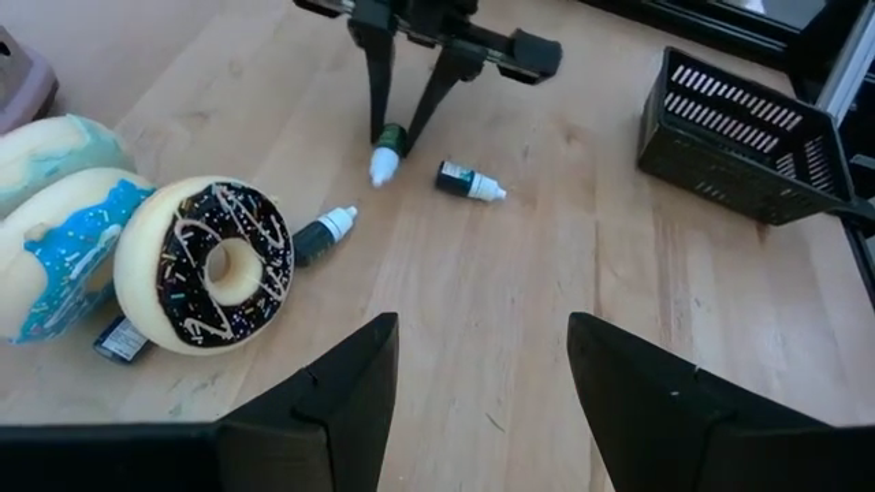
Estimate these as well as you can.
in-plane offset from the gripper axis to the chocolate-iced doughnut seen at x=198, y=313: Left 11.4 centimetres / down 3.4 centimetres
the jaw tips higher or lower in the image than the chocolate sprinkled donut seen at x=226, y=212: Lower
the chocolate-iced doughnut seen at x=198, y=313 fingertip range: 13.8 centimetres
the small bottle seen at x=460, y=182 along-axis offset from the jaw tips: 19.8 centimetres
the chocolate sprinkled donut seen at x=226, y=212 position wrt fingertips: Left 10.6 centimetres / up 0.4 centimetres / forward 9.3 centimetres
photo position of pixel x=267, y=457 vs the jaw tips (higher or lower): Lower
